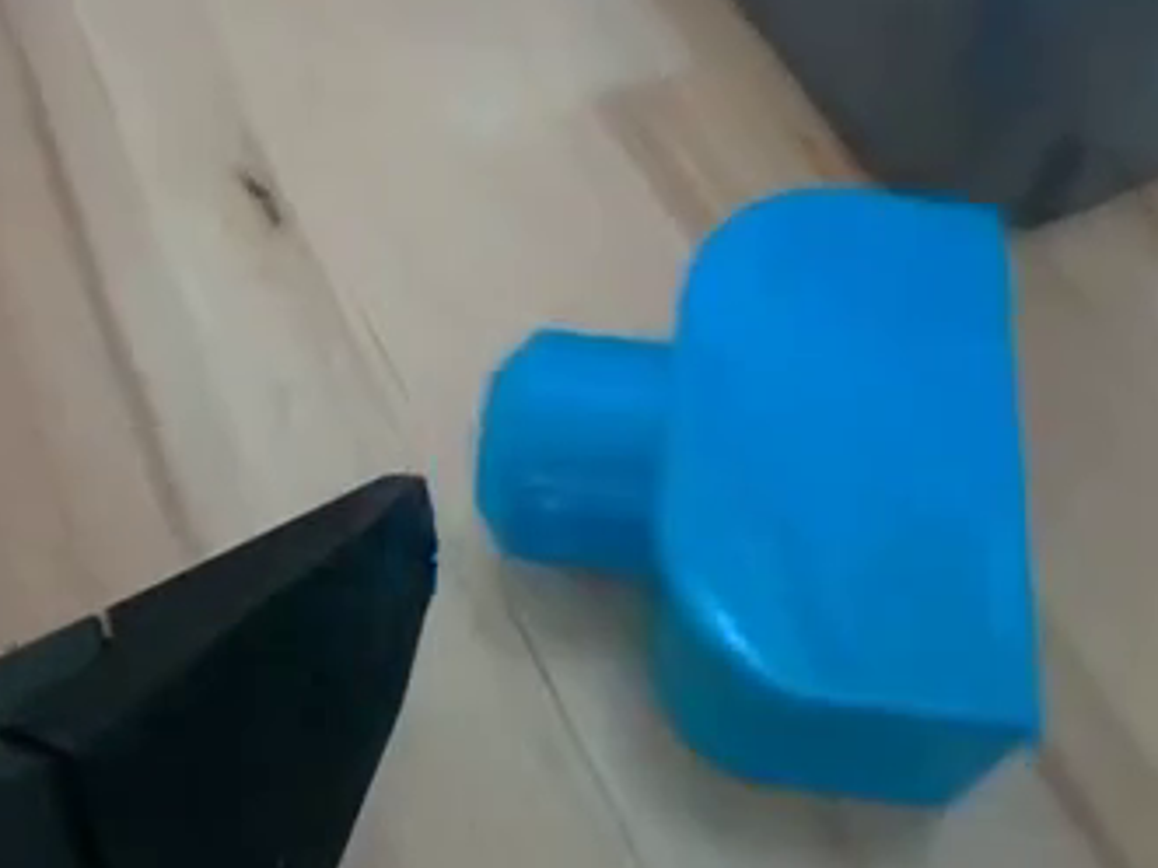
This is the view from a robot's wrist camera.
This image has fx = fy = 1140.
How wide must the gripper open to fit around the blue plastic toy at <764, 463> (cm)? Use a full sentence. To fit around the blue plastic toy at <764, 463>, the fingers should spread 5.7cm.
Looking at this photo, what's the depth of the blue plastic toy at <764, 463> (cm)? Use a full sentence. The blue plastic toy at <764, 463> sits 11.6cm from the camera.
